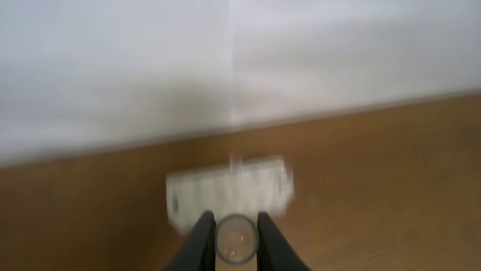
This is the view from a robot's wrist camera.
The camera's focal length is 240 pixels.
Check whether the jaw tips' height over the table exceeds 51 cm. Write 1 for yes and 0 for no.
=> 0
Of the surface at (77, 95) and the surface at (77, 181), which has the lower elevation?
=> the surface at (77, 181)
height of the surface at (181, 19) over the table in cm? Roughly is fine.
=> 23 cm
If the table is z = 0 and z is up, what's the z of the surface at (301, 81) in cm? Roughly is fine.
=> 9 cm
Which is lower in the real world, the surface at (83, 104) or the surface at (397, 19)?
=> the surface at (83, 104)
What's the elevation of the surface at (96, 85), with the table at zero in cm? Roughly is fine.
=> 14 cm
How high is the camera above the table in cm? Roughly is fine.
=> 42 cm
